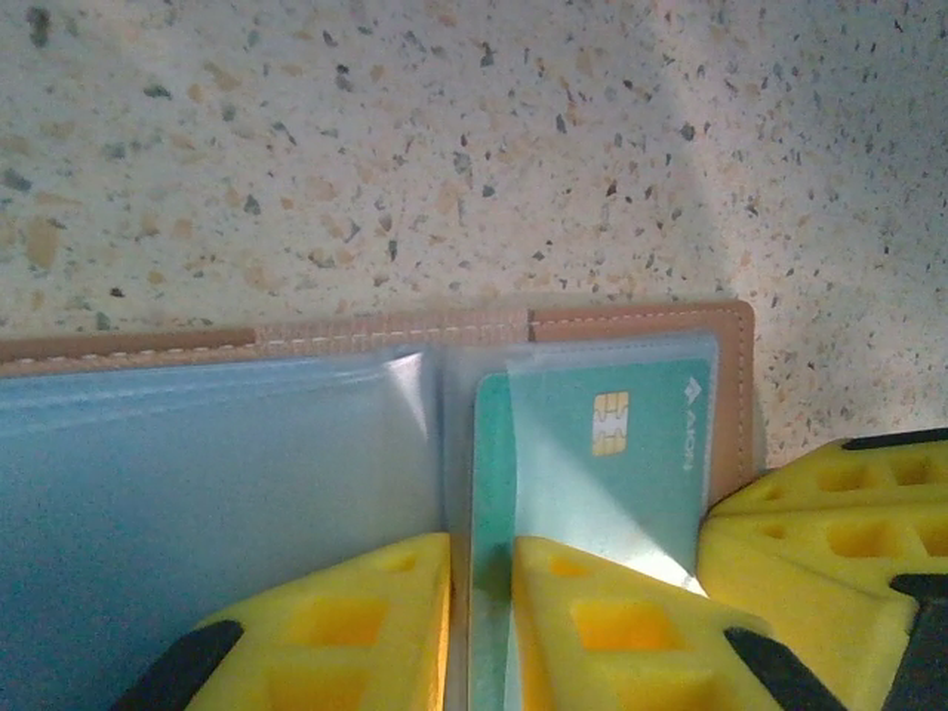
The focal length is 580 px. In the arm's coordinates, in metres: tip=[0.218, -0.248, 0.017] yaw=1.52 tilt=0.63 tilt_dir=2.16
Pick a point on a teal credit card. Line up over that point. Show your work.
Teal credit card: at (615, 445)
Going straight down, the gripper lands at: (481, 566)
Error right in the picture ~ 0.027 m
Error up in the picture ~ 0.017 m
Picture right, in the arm's axes = (cos(yaw), sin(yaw)) = (cos(1.52), sin(1.52)) = (0.051, 0.999)
Picture up, in the arm's axes = (-sin(yaw), cos(yaw)) = (-0.999, 0.051)
Move = error right * picture right + error up * picture up = 0.027 * (0.051, 0.999) + 0.017 * (-0.999, 0.051) = (-0.016, 0.028) m
Goal = tip + move = (0.218, -0.248) + (-0.016, 0.028) = (0.202, -0.220) m
Distance to move = sqrt((-0.016)**2 + 0.028**2) = 0.032 m
Lined up to begin with (within 0.02 m)? 0.032 >= 0.02, so no
